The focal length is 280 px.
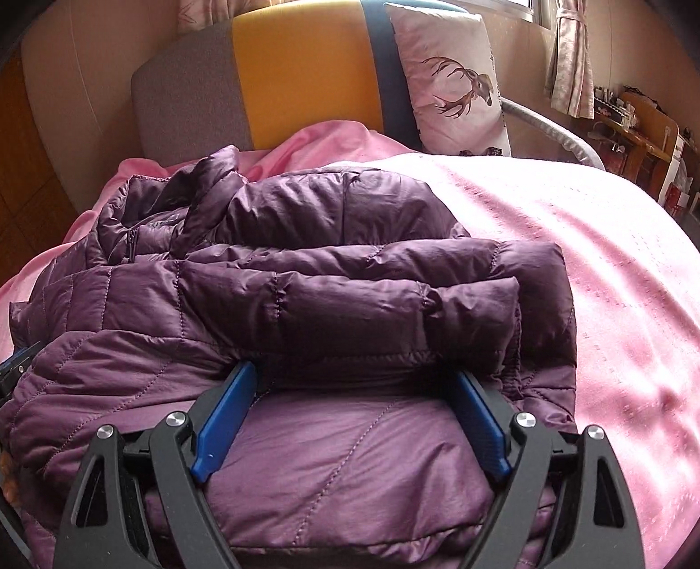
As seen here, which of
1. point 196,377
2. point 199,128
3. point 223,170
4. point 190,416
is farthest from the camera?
point 199,128

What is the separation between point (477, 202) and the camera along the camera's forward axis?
7.05 inches

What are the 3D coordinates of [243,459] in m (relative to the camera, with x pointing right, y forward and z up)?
(-0.032, 0.066, -0.051)

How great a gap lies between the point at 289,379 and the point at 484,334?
73 mm

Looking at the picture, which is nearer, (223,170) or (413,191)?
(413,191)

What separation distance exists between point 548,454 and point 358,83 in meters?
0.835

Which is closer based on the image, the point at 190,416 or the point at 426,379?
the point at 190,416

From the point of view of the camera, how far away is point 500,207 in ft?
0.565

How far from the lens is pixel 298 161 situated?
0.612m

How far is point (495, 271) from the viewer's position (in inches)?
3.86

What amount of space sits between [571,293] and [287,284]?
0.379 feet

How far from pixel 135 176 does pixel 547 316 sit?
0.341 m

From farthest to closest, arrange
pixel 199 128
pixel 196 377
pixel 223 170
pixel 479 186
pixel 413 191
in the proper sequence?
pixel 199 128
pixel 479 186
pixel 223 170
pixel 413 191
pixel 196 377

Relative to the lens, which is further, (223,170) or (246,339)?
(223,170)

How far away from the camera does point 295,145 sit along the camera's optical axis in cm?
63.1

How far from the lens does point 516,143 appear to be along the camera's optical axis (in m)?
0.991

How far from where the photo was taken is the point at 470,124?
59.8cm

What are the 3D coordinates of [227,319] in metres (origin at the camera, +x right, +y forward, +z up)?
(-0.045, 0.095, -0.013)

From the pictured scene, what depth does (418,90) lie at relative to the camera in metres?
0.590

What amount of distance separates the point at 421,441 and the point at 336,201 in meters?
0.111

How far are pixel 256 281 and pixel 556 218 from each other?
0.663 feet

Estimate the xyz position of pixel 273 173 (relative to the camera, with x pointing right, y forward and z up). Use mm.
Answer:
(-185, 625, 273)

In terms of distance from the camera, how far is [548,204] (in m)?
0.171
